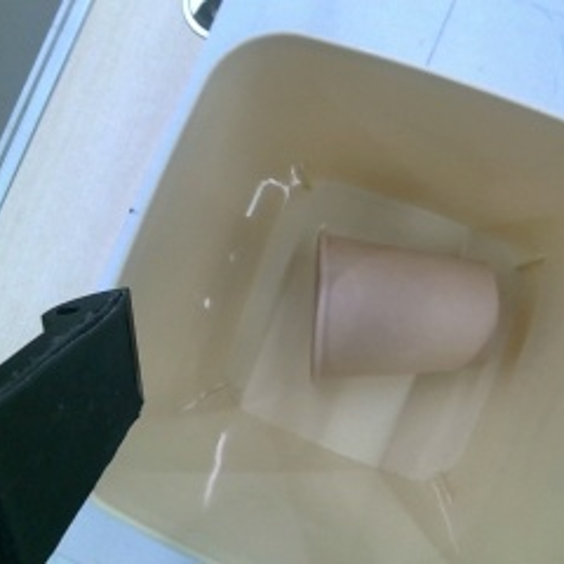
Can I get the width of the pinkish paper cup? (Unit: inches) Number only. 2.3
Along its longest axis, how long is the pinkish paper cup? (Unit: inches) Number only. 3.4
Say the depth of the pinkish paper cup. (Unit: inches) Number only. 8.9
